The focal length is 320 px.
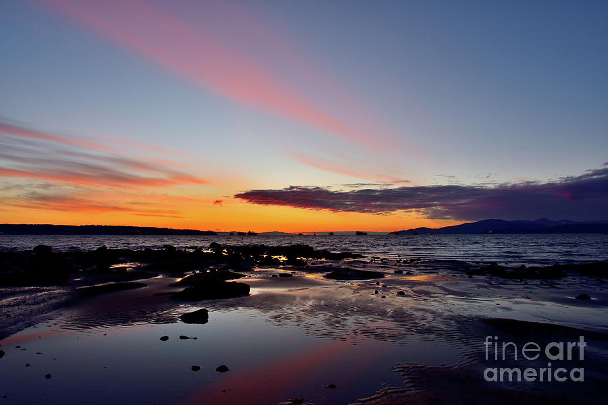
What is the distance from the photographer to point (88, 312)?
44.4ft

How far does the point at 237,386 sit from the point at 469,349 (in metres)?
6.72

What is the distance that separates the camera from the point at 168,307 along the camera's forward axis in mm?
14641

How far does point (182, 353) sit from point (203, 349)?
55 centimetres

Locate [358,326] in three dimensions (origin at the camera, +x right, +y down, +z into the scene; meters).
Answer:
(1.97, 4.49, 11.66)

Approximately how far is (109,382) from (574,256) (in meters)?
68.7

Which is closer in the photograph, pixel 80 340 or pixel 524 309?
pixel 80 340

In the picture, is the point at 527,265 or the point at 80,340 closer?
the point at 80,340

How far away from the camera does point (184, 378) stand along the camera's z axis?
7.14m

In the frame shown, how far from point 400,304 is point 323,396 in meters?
10.1

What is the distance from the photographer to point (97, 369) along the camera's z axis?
7.61 m

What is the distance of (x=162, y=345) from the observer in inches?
369

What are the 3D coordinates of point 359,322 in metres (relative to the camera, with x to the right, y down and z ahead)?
(2.08, 4.55, 12.12)

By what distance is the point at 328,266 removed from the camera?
128 feet

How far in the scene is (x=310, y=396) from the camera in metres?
6.46

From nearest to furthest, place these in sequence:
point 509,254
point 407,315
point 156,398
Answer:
point 156,398 < point 407,315 < point 509,254

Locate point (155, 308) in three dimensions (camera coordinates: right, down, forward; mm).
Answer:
(-6630, 4735, 14312)

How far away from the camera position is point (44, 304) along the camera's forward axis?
1497 cm

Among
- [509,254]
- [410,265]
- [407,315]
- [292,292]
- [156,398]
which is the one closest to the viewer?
[156,398]

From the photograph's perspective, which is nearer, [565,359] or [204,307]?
[565,359]

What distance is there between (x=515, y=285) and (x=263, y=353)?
70.3ft

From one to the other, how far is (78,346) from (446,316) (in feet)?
42.3

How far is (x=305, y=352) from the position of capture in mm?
9031
